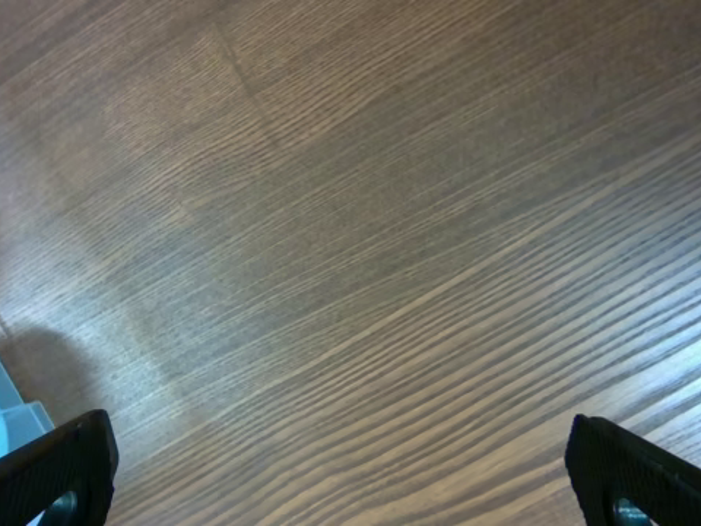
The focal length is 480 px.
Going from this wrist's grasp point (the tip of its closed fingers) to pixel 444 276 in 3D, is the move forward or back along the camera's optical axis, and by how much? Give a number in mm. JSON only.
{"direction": "forward", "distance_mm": 201}

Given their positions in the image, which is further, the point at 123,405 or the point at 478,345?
the point at 123,405

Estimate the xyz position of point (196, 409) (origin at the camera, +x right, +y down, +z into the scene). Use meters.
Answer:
(-0.102, 0.098, 0.315)

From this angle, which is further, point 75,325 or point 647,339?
point 75,325

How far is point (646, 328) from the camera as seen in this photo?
28.5 centimetres

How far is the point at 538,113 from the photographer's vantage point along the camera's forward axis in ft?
0.941

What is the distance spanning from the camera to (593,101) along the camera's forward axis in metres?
0.283

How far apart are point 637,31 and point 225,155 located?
0.263 meters

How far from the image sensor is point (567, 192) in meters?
0.287

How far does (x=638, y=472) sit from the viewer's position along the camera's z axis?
7.4cm

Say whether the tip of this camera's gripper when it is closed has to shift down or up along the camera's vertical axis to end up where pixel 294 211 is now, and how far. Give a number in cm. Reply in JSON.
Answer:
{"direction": "up", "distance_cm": 6.8}

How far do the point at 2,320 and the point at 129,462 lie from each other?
13.3 cm

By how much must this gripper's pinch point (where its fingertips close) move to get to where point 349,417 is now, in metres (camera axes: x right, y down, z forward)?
(-0.001, 0.065, 0.210)

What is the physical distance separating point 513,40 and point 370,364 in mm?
219

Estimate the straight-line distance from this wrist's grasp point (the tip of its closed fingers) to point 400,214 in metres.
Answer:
0.215

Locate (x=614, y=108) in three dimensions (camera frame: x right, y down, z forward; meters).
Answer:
(0.159, -0.093, 0.282)

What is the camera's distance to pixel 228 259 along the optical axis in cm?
31.0

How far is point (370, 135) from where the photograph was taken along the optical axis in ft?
0.976

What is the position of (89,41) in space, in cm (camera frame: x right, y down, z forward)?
(-17.4, -14.8, 31.5)

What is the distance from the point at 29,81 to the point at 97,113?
0.177 feet

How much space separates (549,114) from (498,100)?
32 mm

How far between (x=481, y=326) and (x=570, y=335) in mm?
54

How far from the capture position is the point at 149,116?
1.024 ft

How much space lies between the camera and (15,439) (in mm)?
315

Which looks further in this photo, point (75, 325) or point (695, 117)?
point (75, 325)
